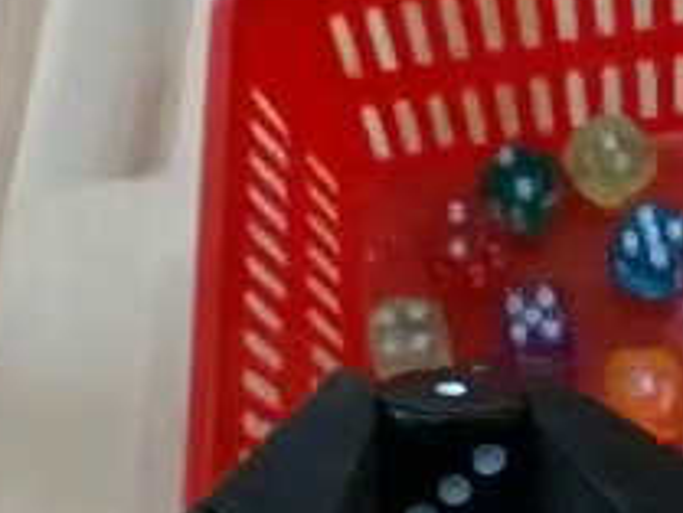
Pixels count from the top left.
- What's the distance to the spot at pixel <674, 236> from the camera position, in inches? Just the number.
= 7.9
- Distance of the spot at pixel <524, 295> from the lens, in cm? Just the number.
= 20.5
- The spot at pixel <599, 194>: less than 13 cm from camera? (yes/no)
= No.
